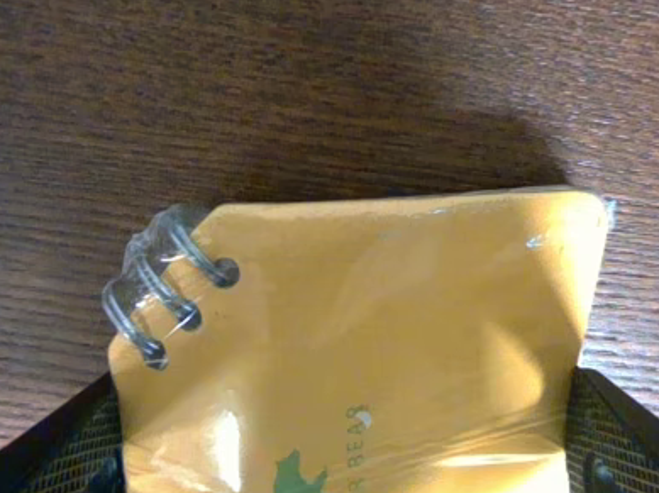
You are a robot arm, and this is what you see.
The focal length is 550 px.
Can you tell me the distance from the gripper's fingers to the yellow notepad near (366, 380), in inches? 0.4 in
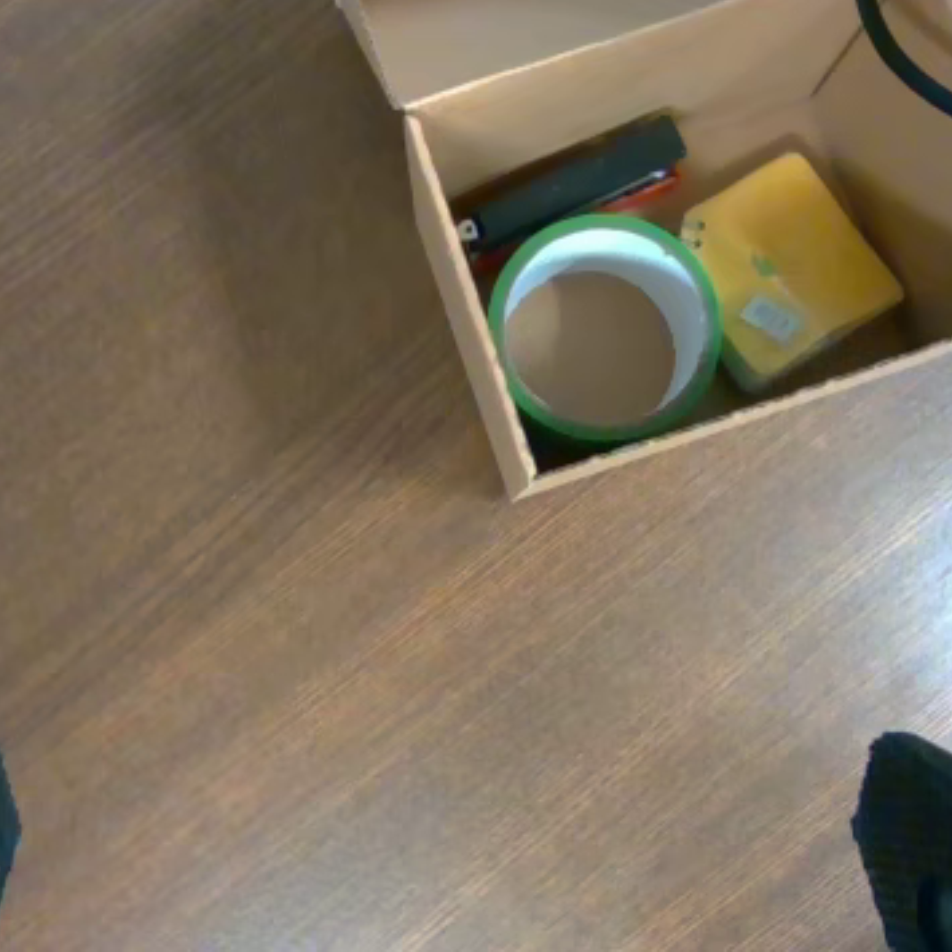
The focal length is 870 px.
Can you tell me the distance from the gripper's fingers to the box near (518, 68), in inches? 10.3 in
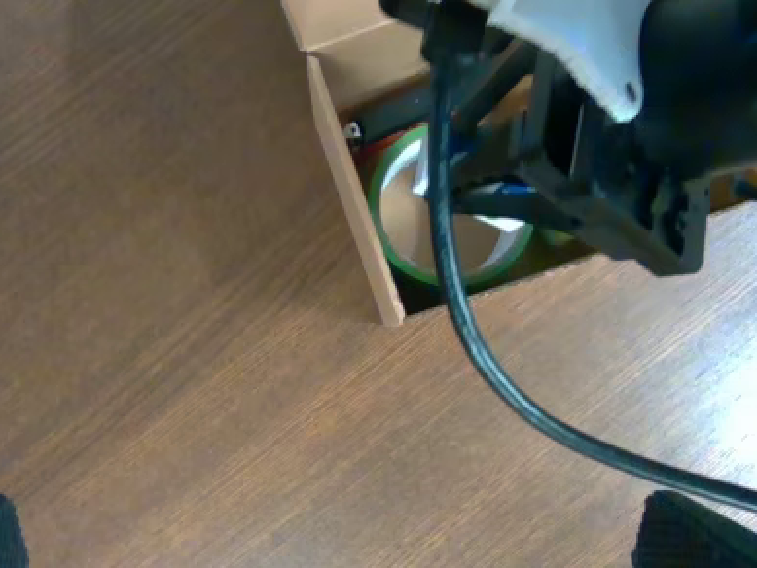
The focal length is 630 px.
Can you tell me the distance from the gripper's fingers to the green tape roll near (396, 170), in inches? 11.7 in
